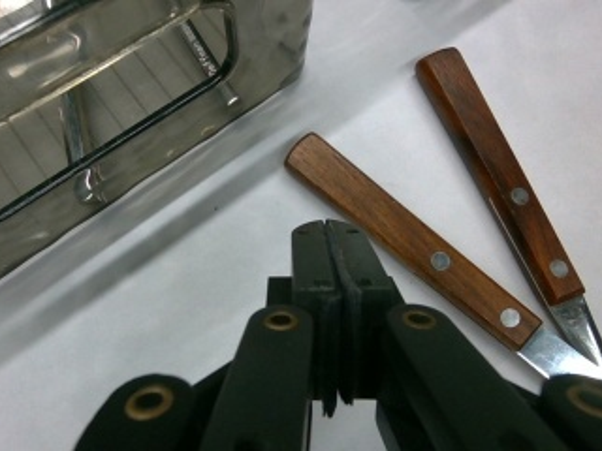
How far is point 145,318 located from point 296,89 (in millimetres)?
98

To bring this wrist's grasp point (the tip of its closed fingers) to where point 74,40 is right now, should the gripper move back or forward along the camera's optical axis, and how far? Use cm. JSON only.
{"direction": "back", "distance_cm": 4.0}

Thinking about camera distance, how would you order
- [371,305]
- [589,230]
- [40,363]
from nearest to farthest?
[371,305] < [40,363] < [589,230]

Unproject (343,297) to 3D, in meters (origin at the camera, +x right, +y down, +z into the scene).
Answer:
(0.006, 0.011, 0.063)

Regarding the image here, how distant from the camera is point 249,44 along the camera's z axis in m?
0.114

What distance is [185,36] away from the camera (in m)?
0.154

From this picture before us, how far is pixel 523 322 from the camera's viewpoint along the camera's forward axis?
0.422 feet

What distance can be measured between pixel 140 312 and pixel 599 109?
0.186 metres

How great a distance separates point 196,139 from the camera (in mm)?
139

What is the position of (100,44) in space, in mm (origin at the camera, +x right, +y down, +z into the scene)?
(-39, -36, 79)

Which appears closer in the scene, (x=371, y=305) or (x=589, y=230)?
(x=371, y=305)

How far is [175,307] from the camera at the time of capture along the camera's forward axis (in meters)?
0.133

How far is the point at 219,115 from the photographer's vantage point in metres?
0.136

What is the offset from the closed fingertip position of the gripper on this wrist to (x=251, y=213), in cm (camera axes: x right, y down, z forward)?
(-2.4, -1.2, 2.9)

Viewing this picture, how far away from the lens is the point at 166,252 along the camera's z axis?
13.7cm

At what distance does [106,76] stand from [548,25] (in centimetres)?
17.7

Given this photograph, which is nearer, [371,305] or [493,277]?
[371,305]

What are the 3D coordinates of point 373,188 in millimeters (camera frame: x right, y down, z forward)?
(24, -12, 137)

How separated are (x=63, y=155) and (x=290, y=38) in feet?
0.287

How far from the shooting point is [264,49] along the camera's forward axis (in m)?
0.121

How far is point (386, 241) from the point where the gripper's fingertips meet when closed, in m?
0.029

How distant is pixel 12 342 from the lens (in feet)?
0.415

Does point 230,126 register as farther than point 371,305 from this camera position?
Yes

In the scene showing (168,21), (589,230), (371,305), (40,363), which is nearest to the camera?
(371,305)

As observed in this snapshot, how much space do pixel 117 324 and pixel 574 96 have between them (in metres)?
0.189

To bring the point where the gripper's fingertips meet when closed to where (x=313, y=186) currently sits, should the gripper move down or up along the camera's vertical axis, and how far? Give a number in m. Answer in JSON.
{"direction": "up", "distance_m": 0.021}
